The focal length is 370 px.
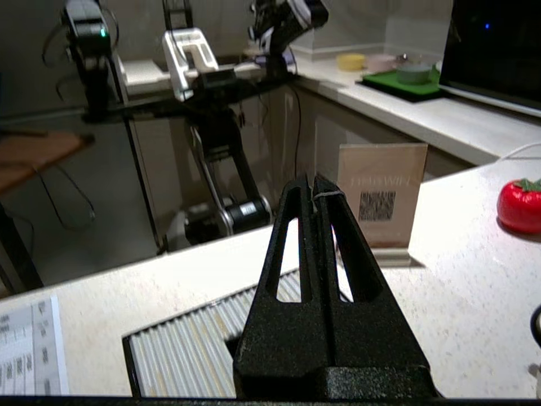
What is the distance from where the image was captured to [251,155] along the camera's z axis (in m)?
1.913

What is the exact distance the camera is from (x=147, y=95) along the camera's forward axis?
1.548m

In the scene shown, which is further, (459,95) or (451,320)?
(459,95)

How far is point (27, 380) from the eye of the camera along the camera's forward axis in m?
0.361

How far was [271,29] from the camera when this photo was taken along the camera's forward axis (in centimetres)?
136.8

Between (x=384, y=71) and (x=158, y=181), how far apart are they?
1124mm

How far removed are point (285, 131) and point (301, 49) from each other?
0.397m

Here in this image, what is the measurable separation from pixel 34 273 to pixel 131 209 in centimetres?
57.3

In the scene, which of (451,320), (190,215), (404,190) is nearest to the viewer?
(451,320)

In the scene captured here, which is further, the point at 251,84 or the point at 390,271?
the point at 251,84

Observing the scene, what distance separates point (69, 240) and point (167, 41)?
3.337 ft

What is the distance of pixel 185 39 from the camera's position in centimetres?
131.6

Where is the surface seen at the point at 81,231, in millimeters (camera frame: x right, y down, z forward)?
(-876, 134, 1713)

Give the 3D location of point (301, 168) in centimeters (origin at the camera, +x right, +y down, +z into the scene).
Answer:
(15.0, -16.1, 173.0)

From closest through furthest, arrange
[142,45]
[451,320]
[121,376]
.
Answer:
[121,376] → [451,320] → [142,45]

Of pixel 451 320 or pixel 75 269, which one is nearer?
pixel 451 320

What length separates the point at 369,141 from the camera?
119.2 centimetres

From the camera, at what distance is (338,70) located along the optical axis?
59.15 inches

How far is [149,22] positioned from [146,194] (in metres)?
0.864

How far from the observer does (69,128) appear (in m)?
1.456

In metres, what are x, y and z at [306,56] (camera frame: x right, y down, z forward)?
(0.170, -0.685, 1.724)

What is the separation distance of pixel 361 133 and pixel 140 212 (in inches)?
44.57

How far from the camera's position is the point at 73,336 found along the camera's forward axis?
0.405 m
